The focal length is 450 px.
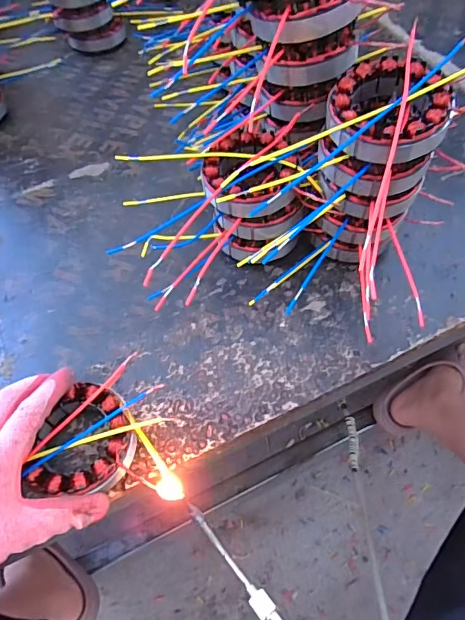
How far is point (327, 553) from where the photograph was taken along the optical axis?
2.607 ft

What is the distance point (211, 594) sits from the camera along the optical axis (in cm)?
77.6

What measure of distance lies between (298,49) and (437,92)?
11.5 centimetres

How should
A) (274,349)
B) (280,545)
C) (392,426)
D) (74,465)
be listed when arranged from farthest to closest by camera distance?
(280,545), (392,426), (274,349), (74,465)

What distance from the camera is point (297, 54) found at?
1.183 ft

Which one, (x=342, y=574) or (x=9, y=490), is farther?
(x=342, y=574)

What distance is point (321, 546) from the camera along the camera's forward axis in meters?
0.801

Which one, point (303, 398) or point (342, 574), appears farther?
point (342, 574)

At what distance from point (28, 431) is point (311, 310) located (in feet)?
0.837

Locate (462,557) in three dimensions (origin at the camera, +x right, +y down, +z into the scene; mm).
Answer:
(257, 276, 498)

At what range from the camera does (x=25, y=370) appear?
1.284 feet

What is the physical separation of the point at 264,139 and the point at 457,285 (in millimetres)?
229

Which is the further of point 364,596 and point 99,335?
point 364,596

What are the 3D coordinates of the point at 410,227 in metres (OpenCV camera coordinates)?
(0.186, -0.087, 0.467)

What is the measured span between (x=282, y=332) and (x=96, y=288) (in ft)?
0.615

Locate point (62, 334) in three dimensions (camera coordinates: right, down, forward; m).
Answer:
(-0.157, 0.023, 0.412)

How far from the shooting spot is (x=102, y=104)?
58.9 cm

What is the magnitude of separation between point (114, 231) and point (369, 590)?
2.350 feet

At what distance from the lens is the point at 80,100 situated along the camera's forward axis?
0.594 metres

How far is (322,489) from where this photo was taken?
85.1 centimetres

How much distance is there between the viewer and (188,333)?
41.0 centimetres

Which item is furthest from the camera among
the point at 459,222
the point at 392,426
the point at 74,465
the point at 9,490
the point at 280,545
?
the point at 280,545

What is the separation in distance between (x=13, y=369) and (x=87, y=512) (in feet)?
0.501
